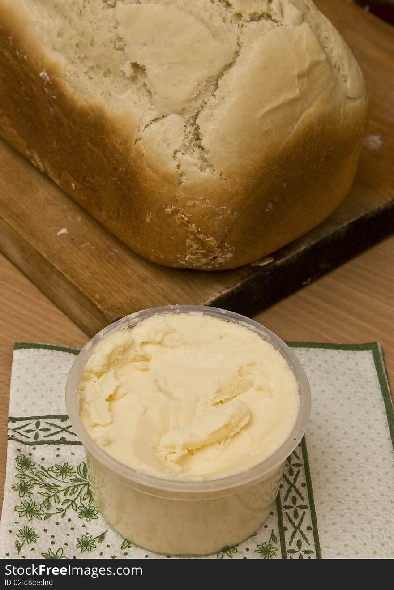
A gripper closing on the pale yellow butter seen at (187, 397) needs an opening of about 89 millimeters.
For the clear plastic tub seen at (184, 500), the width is 100 millimeters.
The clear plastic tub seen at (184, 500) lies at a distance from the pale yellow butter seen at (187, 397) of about 44 millimeters.
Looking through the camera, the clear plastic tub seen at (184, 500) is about 426 millimeters away.
